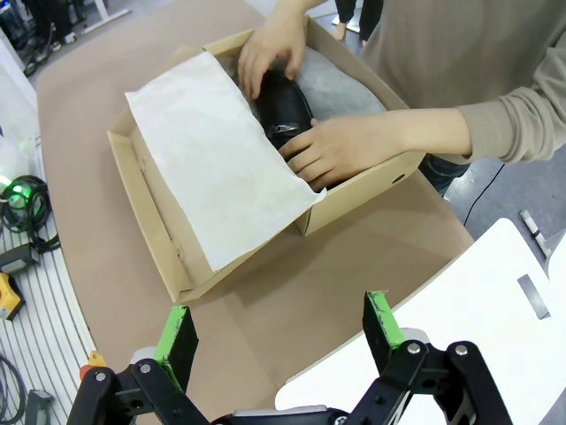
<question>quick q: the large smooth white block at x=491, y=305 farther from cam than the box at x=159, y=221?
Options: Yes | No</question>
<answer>No</answer>
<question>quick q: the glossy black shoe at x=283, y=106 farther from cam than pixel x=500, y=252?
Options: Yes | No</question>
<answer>Yes</answer>
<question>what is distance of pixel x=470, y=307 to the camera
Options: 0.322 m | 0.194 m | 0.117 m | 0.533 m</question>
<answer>0.322 m</answer>
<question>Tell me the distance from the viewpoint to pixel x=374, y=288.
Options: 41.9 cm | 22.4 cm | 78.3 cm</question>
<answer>41.9 cm</answer>
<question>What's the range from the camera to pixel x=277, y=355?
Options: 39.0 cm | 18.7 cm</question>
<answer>39.0 cm</answer>
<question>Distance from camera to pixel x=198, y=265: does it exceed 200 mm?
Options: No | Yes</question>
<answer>Yes</answer>
